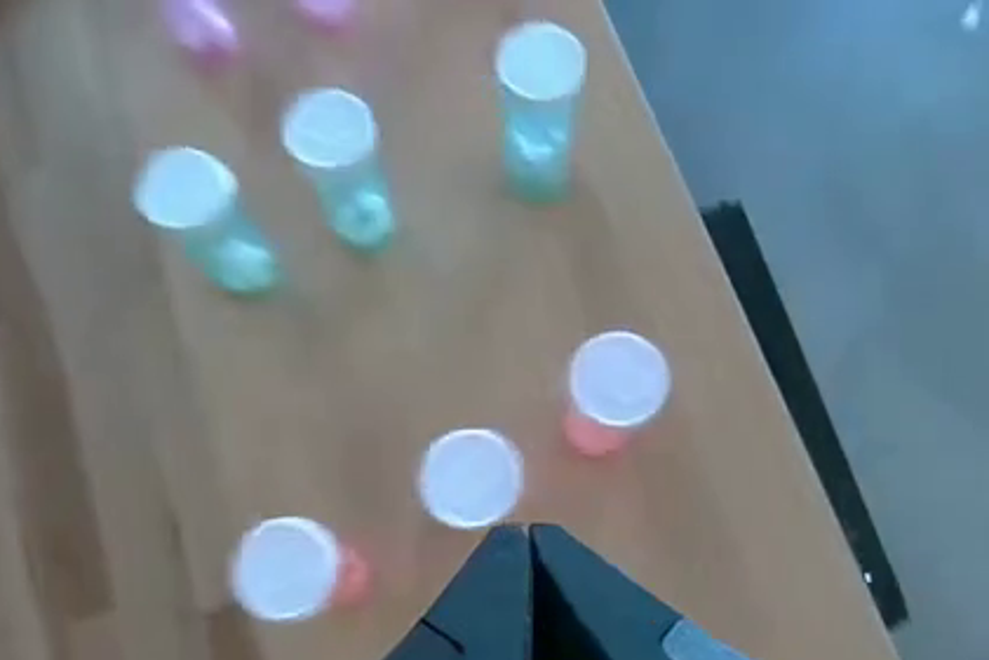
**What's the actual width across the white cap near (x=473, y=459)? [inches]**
1.1 inches

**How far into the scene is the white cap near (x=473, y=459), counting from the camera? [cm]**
20.0 centimeters

